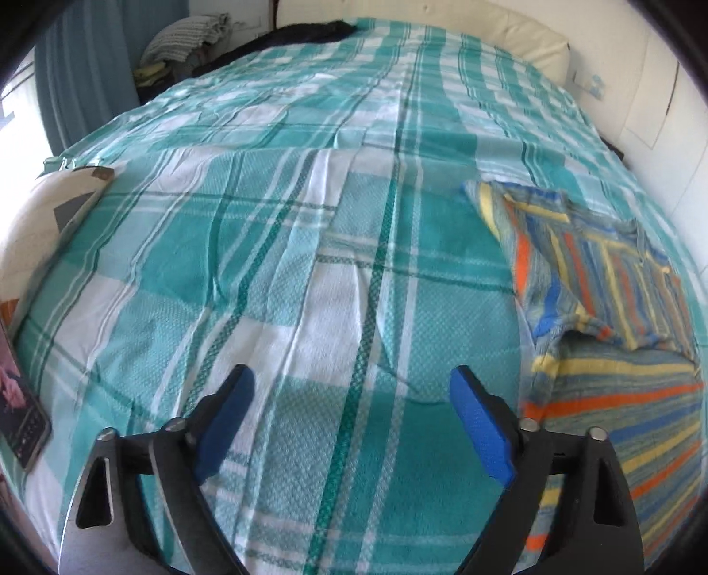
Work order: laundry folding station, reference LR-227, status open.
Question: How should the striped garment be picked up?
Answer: Pinch a fold of the fabric gently and lift slowly so it doesn't snag or drag the bedding.

Question: Judging by depth only, is the teal checked bedspread seen at x=309, y=265 nearer to the viewer than the spot at x=554, y=136? (Y/N)
Answer: Y

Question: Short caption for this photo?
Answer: Robot gripper over a bed

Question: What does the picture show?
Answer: A two-fingered gripper with blue pads is above a bed with a teal and white checked cover, with a partly folded striped garment lying on the right.

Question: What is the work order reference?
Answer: LR-227

Question: Estimate, in the real 3D scene, the distance from the spot at x=471, y=466 to the spot at x=554, y=136.
Answer: I get 0.741 metres.

Question: From the teal checked bedspread seen at x=309, y=265, how far is the spot at x=449, y=124?
Answer: 0.321 metres

